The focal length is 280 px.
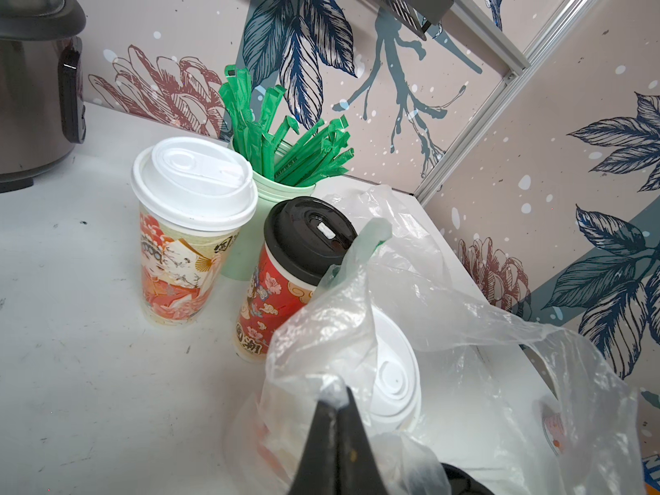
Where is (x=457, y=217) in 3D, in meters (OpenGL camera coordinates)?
(0.390, 0.086, -0.844)

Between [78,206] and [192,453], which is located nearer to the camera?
[192,453]

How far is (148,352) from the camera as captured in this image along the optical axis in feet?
0.916

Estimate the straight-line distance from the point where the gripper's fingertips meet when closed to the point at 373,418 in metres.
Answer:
0.070

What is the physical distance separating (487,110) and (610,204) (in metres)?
0.378

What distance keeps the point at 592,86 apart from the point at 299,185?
702mm

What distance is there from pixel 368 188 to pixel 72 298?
0.647m

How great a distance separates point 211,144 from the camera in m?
0.233

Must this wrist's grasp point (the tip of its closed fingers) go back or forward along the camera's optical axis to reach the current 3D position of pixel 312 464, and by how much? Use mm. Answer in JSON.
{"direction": "back", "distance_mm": 31}

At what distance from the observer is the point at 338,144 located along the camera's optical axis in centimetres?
31.1

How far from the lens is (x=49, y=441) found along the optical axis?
213 millimetres

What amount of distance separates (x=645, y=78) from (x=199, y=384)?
2.873ft

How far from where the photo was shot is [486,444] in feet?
1.305

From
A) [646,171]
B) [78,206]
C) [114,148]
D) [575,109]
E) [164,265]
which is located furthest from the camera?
[575,109]

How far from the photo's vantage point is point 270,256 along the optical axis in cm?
22.0

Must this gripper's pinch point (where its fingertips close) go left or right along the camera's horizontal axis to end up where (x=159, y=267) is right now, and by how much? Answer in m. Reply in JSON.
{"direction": "left", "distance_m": 0.143}

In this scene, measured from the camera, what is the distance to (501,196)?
2.393 ft

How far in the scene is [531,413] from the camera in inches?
19.64

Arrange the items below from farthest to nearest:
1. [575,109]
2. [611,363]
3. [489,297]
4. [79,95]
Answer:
[489,297], [575,109], [611,363], [79,95]

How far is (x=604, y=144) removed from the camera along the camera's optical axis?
0.555 meters

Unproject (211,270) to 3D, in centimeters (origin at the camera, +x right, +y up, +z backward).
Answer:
(-10.5, -1.9, -25.0)

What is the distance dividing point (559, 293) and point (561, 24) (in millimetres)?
587

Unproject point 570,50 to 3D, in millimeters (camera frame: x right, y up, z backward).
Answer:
(557, 425, -626)

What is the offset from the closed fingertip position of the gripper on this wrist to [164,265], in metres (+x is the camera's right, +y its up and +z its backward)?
(-0.136, 0.035, -0.132)

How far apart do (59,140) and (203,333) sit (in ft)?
0.861

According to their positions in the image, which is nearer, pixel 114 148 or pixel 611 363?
pixel 114 148

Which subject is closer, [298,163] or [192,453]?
[192,453]
